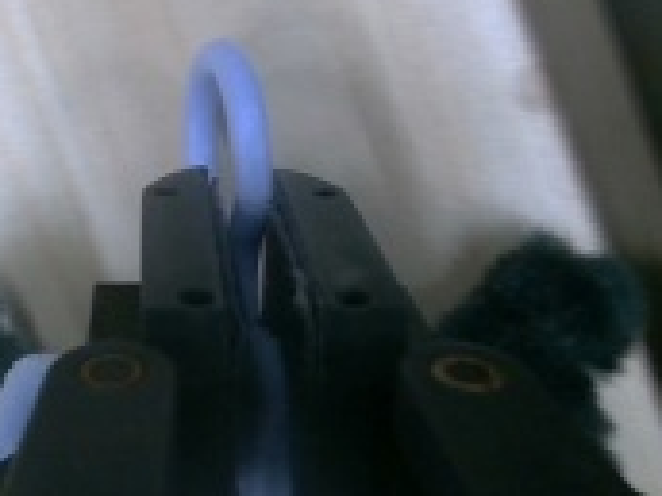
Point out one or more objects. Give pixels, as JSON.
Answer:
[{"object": "pale blue ring", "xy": [229, 121]}]

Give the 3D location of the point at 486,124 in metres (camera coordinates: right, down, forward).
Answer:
(0.020, -0.017, 0.116)

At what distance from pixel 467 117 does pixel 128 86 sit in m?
0.047

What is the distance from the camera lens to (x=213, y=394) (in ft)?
0.250

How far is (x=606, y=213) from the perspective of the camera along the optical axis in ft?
0.382

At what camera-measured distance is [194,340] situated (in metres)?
0.075

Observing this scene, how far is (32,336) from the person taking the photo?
112 mm

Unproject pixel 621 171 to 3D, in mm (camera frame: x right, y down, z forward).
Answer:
(36, -10, 115)

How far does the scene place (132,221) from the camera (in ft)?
0.393

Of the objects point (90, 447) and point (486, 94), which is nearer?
point (90, 447)

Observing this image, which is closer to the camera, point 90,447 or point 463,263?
point 90,447

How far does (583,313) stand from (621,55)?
35 millimetres

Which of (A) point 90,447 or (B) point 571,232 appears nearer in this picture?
(A) point 90,447

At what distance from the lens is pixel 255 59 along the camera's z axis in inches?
4.57

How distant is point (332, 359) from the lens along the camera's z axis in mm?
77

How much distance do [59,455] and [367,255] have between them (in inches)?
1.41

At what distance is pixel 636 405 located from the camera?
10.8 cm
